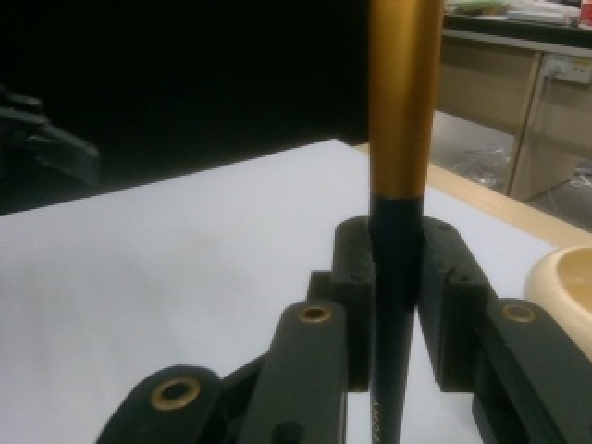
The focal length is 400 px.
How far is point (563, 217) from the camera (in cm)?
177.9
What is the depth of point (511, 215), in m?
0.511
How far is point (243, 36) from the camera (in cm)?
83.7
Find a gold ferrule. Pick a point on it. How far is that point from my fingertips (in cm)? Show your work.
Where the fingertips would meet: pixel (386, 245), depth: about 11.2 cm
Gold ferrule: pixel (406, 21), depth: about 6.9 cm
Forward = object depth - fingertip depth = 6.9 - 11.2 = -4.3 cm
Right of the fingertips: about 0.0 cm
Down from the fingertips: about -4.1 cm
Total distance = sqrt(forward^2 + right^2 + down^2) = sqrt((-4.3)^2 + 0.0^2 + (-4.1)^2) = 5.9 cm
